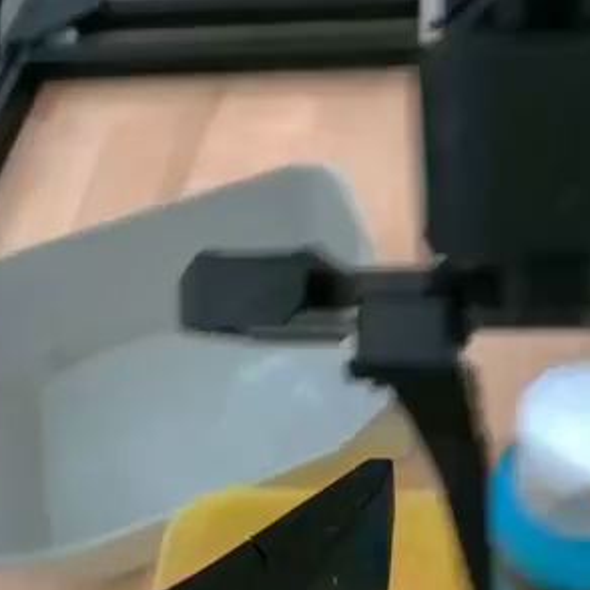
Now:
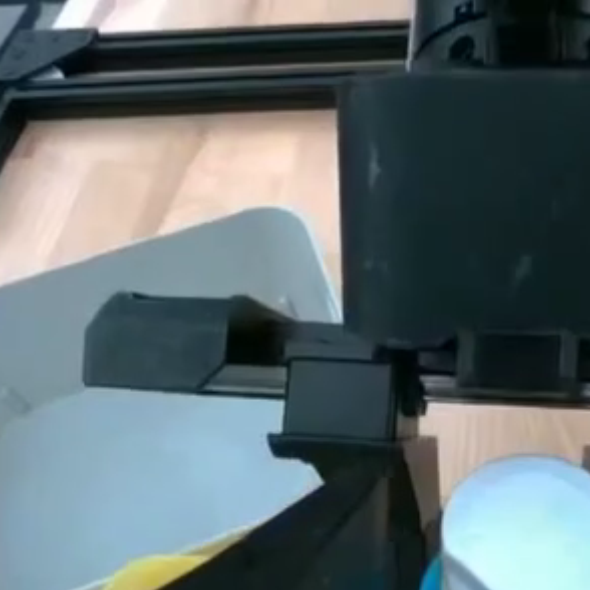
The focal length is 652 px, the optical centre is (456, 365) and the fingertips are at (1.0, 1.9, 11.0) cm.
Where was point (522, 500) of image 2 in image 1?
[585, 392]
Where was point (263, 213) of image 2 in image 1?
[303, 169]
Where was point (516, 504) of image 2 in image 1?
[580, 394]
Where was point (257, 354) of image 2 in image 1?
[327, 296]
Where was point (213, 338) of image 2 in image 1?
[294, 281]
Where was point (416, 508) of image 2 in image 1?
[468, 424]
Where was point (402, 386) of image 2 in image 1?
[455, 316]
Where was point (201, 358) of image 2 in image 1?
[284, 300]
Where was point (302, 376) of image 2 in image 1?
[372, 309]
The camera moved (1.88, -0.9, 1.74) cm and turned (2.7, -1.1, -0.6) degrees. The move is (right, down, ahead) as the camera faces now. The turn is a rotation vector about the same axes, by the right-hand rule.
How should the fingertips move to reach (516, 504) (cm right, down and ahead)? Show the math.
In image 1: (580, 394)
Lens distortion: small
With the camera's turn undone = (580, 394) rotated by (-2.7, 1.1, 0.6) degrees = (593, 426)
Shift in y = 426 - 504 = -78 px
Pixels from centre = 426 - 365 = 61 px
Depth = (focal length * move down - pixels from centre * move ahead) / shift = (652 * (-0.9) - 61 * 1.74) / (-78) = (-586.8 - 106.14) / (-78) = -692.94 / (-78) = 8.9 cm
Right of the camera = (x - centre x) * depth / focal length = (516 - 456) * 8.9 / 652 = 0.8 cm
Down from the camera = (y - centre y) * depth / focal length = (504 - 365) * 8.9 / 652 = 1.9 cm
From the fingertips = (right, down, depth) - fingertips = (0.8, 1.9, 8.9) - (1.0, 1.9, 11.0) = (-0.2, 0.0, -2.1) cm
Would closing now pinch that exact spot? yes
